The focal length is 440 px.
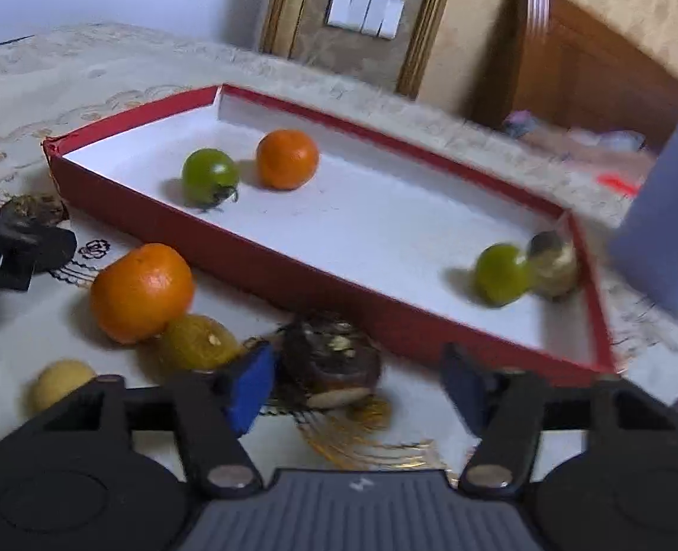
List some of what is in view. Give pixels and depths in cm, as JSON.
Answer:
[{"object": "small pale yellow fruit", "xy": [59, 383], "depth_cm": 11.9}, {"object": "mandarin", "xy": [142, 291], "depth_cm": 15.0}, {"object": "yellow-green fruit", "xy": [198, 341], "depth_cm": 14.9}]

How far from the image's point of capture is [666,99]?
4.280 ft

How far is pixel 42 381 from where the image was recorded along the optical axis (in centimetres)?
11.8

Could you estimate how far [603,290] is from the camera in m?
0.294

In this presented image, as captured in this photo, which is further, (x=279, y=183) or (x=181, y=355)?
(x=279, y=183)

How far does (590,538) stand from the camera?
1.63 inches

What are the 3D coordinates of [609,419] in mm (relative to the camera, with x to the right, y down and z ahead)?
(48, 27, 66)

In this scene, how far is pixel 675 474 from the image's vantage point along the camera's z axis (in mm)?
47

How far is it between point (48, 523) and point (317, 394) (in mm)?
104

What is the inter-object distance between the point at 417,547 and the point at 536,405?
0.044 m

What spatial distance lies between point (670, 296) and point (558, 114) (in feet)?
3.366

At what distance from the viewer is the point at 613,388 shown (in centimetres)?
7.6

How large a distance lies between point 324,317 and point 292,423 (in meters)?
0.043

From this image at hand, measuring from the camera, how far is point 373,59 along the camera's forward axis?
93.8cm

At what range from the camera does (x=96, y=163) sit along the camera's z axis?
0.246m

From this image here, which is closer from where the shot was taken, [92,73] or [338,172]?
[338,172]

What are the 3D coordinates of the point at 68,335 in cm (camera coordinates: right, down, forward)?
(-11.4, 2.7, 16.0)

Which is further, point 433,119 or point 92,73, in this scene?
point 433,119
